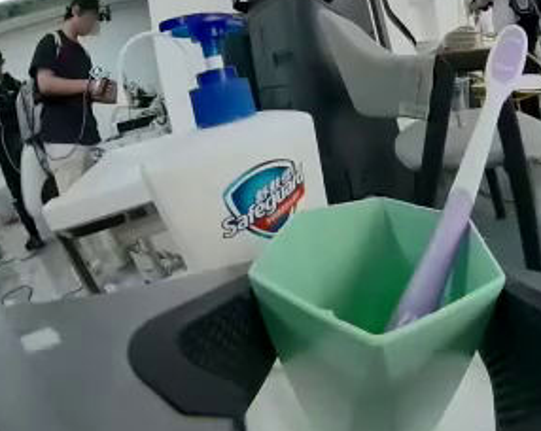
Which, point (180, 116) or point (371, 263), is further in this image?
point (180, 116)

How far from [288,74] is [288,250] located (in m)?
0.96

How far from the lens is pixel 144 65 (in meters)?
3.75

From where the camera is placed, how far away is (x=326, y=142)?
0.94 meters

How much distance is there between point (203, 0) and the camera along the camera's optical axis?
1049mm

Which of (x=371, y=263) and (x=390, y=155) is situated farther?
(x=390, y=155)

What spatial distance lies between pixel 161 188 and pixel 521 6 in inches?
73.67

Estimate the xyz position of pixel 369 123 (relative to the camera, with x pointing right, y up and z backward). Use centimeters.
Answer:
(33.8, 31.7, -93.2)

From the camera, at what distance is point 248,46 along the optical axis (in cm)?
128.9

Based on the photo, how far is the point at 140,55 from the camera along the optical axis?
3.69 m

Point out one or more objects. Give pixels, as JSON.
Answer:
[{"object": "green cup", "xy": [375, 346]}, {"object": "lilac toothbrush", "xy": [460, 165]}]

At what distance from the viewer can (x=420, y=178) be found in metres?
0.48

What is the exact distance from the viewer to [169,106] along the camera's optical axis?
1211 mm

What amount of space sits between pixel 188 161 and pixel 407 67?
0.42 m

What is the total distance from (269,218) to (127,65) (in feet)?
14.89

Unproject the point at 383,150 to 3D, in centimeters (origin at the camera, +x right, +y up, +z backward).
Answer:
(39.9, 22.8, -96.8)

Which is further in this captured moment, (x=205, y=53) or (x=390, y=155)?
(x=390, y=155)

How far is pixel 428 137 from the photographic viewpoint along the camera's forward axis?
42.9 cm
